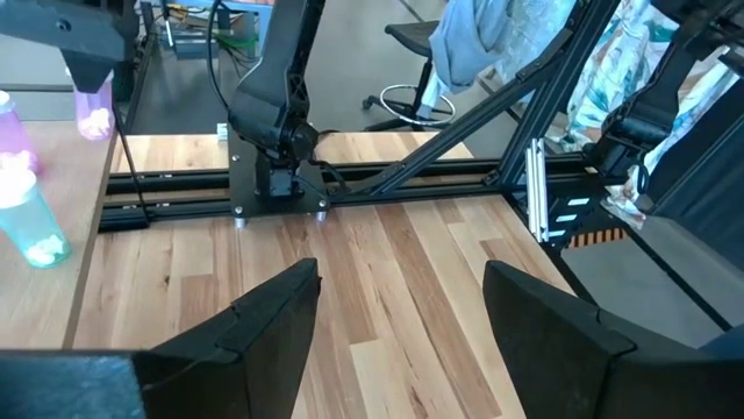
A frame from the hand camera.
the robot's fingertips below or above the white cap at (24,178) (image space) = below
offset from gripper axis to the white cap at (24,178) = 20.8cm to the left, 0.2cm up
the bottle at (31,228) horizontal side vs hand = left
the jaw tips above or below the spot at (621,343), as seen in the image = above
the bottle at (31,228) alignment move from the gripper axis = 21.3cm to the left, 2.9cm down
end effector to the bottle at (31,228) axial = 10.7cm
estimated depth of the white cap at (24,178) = 21.0cm
